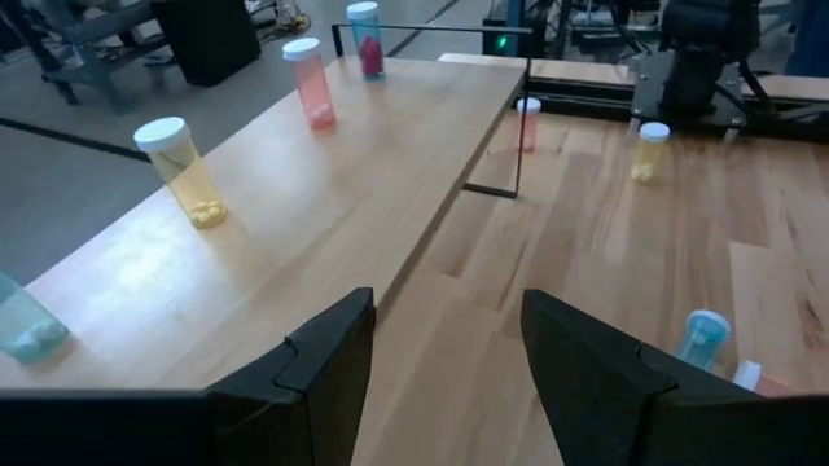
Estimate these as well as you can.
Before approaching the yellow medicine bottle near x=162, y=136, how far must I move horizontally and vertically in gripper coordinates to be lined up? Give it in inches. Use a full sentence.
To center the yellow medicine bottle near x=162, y=136 on the tool axis, the gripper moves 5.7 in to the left and 1.2 in up.
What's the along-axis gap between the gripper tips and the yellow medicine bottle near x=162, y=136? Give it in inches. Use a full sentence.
The axial distance from the jaws to the yellow medicine bottle near x=162, y=136 is 4.9 in.
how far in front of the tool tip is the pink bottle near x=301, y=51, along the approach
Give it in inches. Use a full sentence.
In the pointing direction, the distance still to close between the jaws and the pink bottle near x=301, y=51 is 9.0 in.
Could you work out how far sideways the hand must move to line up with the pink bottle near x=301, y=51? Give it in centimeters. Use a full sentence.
Laterally, the pink bottle near x=301, y=51 lies away from the gripper tips by 9.4 cm to the left.
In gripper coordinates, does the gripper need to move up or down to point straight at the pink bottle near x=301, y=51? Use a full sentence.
To aim directly at the pink bottle near x=301, y=51, the end effector must shift, in its own frame, up.
